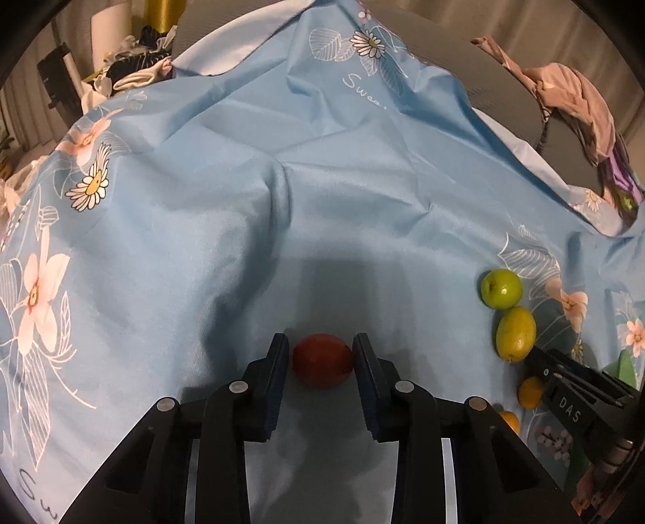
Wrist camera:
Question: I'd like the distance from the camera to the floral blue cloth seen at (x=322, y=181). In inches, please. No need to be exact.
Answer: 6in

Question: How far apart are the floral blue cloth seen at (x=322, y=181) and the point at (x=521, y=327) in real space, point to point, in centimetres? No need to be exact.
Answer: 17cm

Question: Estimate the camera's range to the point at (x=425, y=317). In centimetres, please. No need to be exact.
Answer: 15cm

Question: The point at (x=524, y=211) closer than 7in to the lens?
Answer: nope

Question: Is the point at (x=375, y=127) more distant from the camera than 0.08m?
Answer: yep

